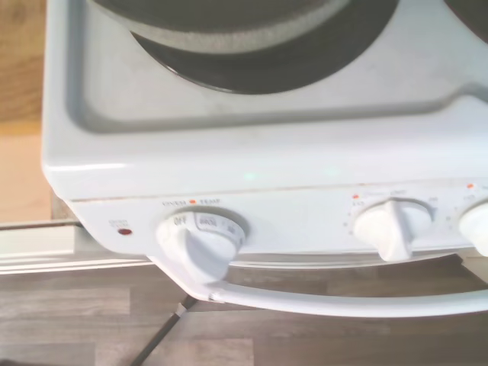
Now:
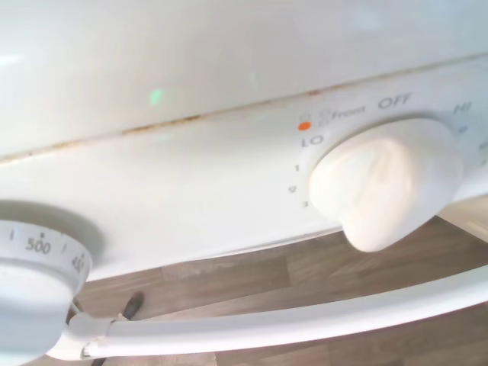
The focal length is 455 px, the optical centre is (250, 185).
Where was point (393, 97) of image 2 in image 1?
[397, 191]
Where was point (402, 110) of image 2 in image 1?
[402, 196]
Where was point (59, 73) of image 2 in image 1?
[265, 167]
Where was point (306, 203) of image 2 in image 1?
[351, 232]
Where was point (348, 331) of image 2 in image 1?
[365, 314]
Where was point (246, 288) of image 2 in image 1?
hidden
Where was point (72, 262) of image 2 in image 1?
[240, 240]
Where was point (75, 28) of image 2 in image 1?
[277, 153]
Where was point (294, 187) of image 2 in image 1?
[346, 223]
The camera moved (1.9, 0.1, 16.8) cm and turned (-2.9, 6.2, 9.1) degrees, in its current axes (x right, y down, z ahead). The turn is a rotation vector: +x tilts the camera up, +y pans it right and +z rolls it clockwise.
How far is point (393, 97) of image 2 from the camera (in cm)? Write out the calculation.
Match in image 1: (397, 191)
Lens distortion: small
Without the rotation = (397, 191) rotated by (2.9, -6.2, -9.1) degrees = (342, 149)
Shift in y = 149 − 97 = 52 px
Pixels from centre = 149 − 185 = -36 px
Depth = (focal length × move down − pixels from centre × move ahead) / shift = (455 × 0.1 − (-36) × 16.8) / 52 = (45.5 − (-604.8)) / 52 = 650.3 / 52 = 12.5 cm
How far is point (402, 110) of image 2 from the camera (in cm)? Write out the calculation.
Match in image 1: (402, 196)
Lens distortion: small
Without the rotation = (402, 196) rotated by (2.9, -6.2, -9.1) degrees = (347, 153)
Shift in x = 347 − 402 = -55 px
Pixels from centre = 347 − 250 = 97 px
Depth = (focal length × move right − pixels from centre × move ahead) / shift = (455 × 1.9 − 97 × 16.8) / (-55) = (864.5 − 1629.6) / (-55) = -765.1 / (-55) = 13.9 cm
